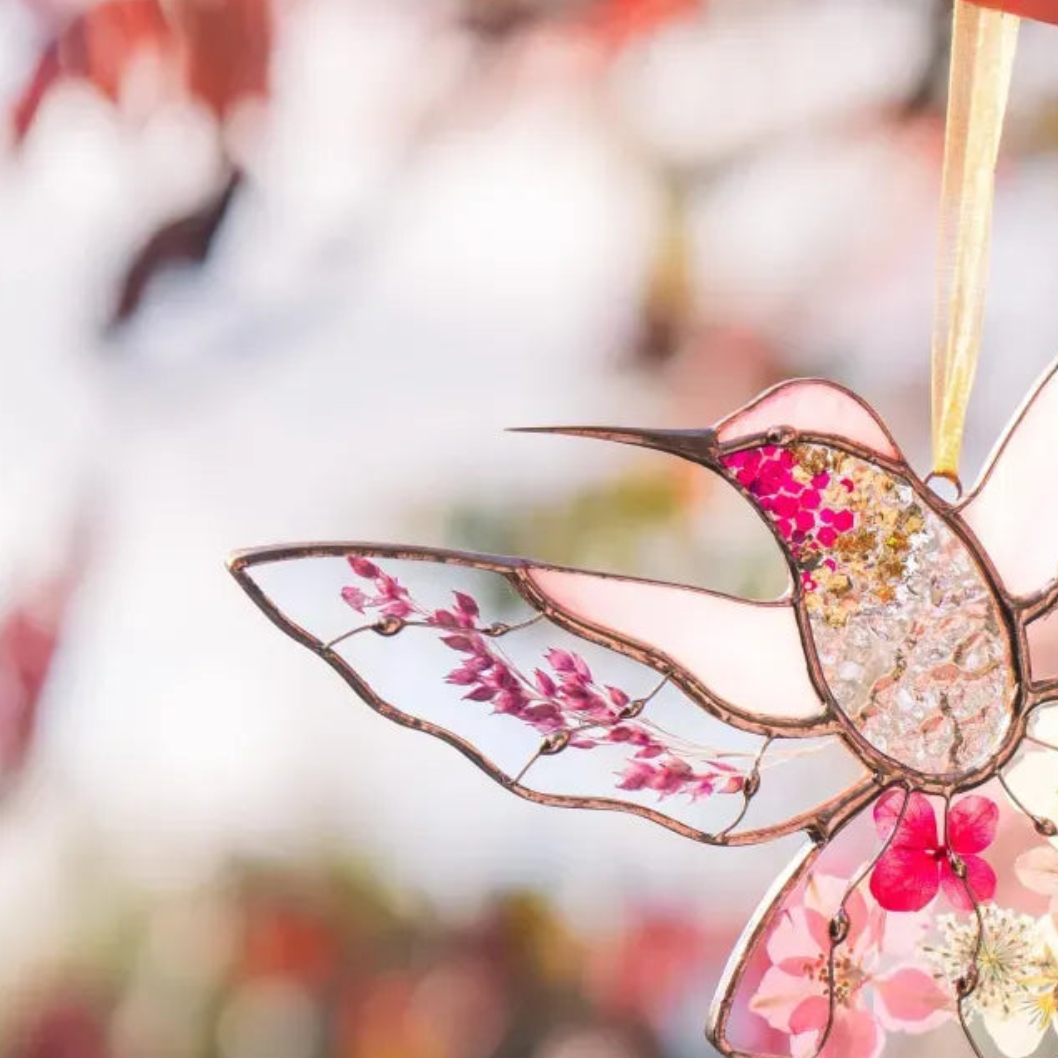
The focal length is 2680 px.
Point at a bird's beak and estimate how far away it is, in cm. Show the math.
Location: (644, 438)
Edges: (514, 426), (716, 448)
Size in the image = √((716 − 514)² + (448 − 426)²) = 203 px
Physical size ≈ 2.9 cm
Distance = focal length × physical size ÷ size in the image = 2680 × 2.9 ÷ 203 = 38.3 cm
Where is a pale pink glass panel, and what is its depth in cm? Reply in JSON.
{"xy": [1043, 468], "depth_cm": 42.2}
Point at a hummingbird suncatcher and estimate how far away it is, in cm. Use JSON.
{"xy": [924, 677], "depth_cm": 41.5}
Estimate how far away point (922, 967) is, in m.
0.432
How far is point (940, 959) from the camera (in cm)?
43.2
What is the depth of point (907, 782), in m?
0.419
